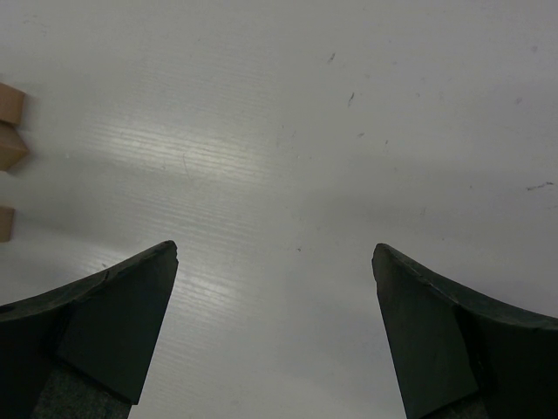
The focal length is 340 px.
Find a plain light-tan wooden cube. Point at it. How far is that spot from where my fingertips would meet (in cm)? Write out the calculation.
Where the fingertips would meet: pixel (273, 250), depth: about 14.9 cm
Plain light-tan wooden cube: pixel (6, 213), depth: about 28.8 cm
Forward = object depth - fingertip depth = 28.8 - 14.9 = 13.9 cm
Right of the fingertips: about -23.2 cm
Down from the fingertips: about -1.4 cm
Total distance = sqrt(forward^2 + right^2 + down^2) = sqrt(13.9^2 + (-23.2)^2 + (-1.4)^2) = 27.1 cm
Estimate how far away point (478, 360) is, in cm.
6.7
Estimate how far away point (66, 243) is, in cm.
28.7
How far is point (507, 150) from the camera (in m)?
0.246
